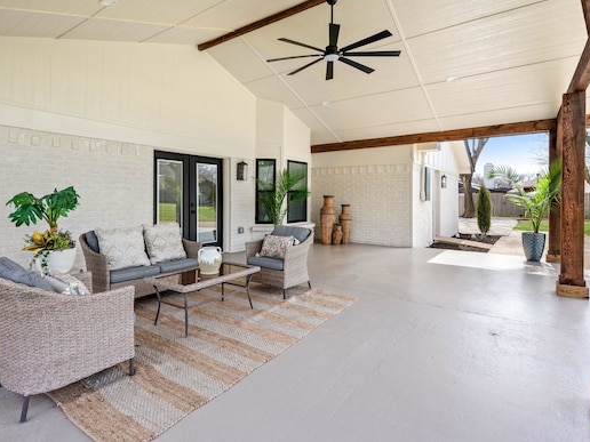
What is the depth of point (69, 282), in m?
2.447
